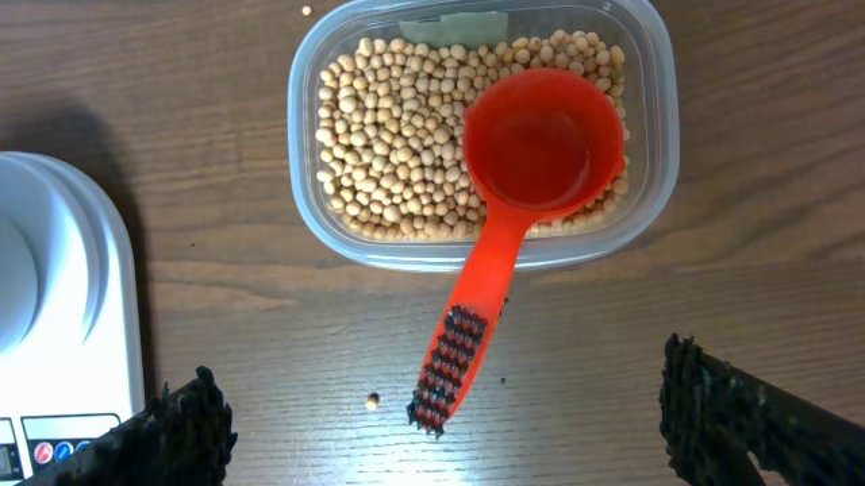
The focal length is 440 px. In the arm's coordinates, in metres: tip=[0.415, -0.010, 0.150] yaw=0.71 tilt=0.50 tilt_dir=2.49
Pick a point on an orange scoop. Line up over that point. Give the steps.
Orange scoop: at (542, 137)
Spot straight below the gripper: (451, 341)
Error right in the picture ≈ 0.038 m
Error up in the picture ≈ 0.086 m
Picture right, in the arm's axes = (cos(yaw), sin(yaw)) = (cos(0.71), sin(0.71)) = (0.758, 0.652)
Picture up, in the arm's axes = (-sin(yaw), cos(yaw)) = (-0.652, 0.758)
Move = error right × picture right + error up × picture up = 0.038 × (0.758, 0.652) + 0.086 × (-0.652, 0.758) = (-0.027, 0.090) m
New position = tip + move = (0.415, -0.010) + (-0.027, 0.090) = (0.388, 0.080) m
Length of the move = √((-0.027)² + 0.090²) = 0.094 m
Lined up before the move (within 0.02 m)? 0.094 ≥ 0.02, so no
